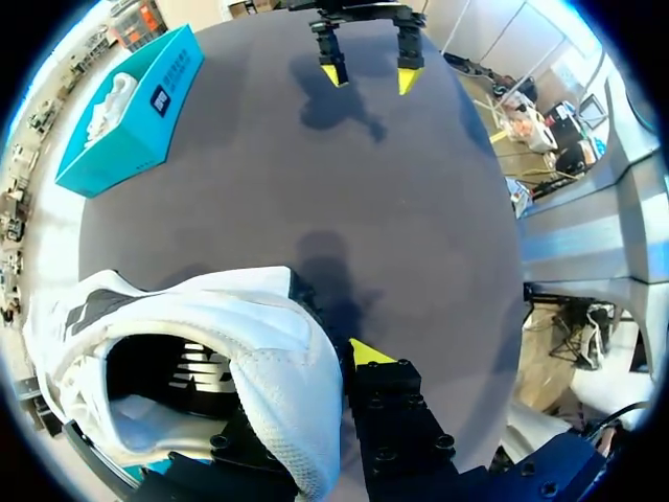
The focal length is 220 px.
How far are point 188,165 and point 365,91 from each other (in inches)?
13.44

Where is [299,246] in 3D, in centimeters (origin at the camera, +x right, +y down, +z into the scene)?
(-4.4, -1.3, 29.0)

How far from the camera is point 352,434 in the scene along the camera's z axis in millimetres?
263

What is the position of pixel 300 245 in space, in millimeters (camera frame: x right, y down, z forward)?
(-43, -14, 290)

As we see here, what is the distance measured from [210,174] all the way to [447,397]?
1.741 ft

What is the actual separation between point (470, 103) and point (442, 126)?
0.15 m

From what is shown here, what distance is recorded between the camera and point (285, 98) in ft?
1.03

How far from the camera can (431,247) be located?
29.9 centimetres

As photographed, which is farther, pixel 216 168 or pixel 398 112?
pixel 398 112

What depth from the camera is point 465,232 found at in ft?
1.00

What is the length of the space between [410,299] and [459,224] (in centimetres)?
14.4

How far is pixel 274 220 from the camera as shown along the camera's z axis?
291 millimetres

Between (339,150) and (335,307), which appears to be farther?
(339,150)

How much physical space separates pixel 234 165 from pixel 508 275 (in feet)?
1.63

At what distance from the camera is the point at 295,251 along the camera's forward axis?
0.29 m

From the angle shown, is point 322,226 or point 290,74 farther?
point 290,74

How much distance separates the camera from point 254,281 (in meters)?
0.12

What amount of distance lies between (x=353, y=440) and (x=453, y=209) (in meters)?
0.40

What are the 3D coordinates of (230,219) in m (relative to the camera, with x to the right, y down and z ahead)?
(-0.146, -0.053, 0.288)

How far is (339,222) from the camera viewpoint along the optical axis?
296mm

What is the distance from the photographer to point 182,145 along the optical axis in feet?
0.97
